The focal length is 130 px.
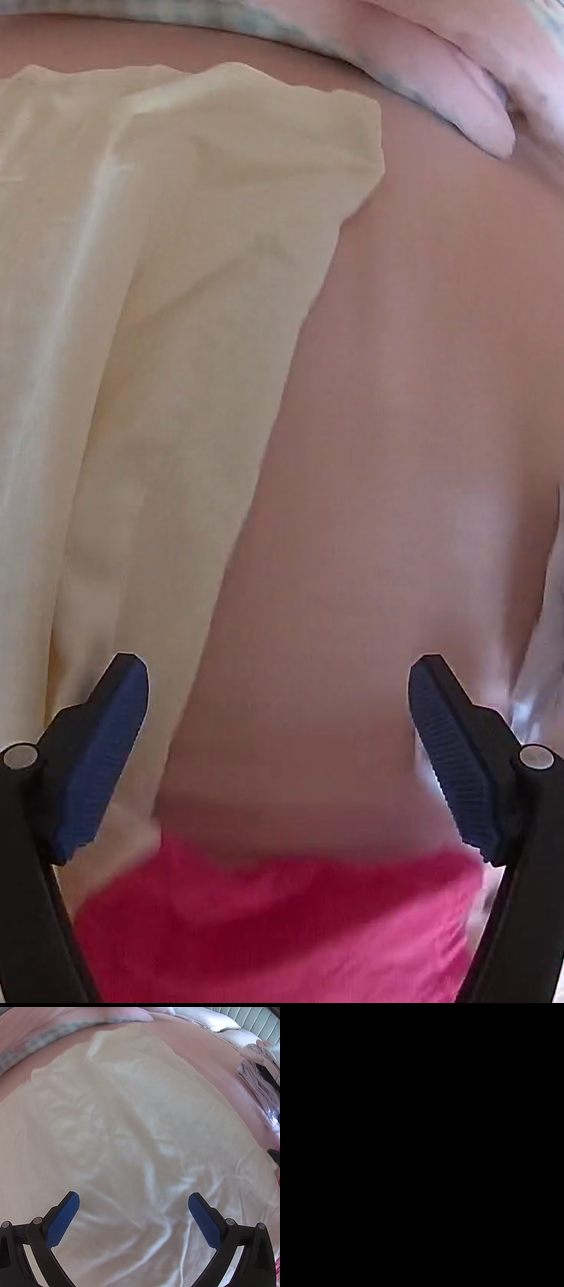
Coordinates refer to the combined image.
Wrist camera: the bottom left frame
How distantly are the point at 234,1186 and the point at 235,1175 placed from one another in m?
0.016

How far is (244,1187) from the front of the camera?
148mm

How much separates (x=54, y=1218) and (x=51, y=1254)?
3.0 centimetres

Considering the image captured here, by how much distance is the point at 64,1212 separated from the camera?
0.242 feet

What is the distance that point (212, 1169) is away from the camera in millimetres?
154

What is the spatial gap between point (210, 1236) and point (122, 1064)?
25.5 centimetres

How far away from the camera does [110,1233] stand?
124 mm

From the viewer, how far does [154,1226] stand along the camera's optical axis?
0.427 ft

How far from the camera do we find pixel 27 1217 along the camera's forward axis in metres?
0.114

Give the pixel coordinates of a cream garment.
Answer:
(135, 1125)

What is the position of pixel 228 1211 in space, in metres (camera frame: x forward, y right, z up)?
(0.137, 0.122, -0.085)

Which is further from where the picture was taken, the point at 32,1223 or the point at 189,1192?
the point at 189,1192

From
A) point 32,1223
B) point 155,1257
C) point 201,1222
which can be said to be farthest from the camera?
point 155,1257

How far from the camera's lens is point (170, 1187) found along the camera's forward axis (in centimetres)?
14.5

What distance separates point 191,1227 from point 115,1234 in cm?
9.1

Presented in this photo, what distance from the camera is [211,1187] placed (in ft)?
0.481

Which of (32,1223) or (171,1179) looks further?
(171,1179)

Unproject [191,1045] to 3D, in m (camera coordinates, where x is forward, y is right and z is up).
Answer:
(0.259, 0.139, 0.269)

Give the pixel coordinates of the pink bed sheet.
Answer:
(210, 1061)
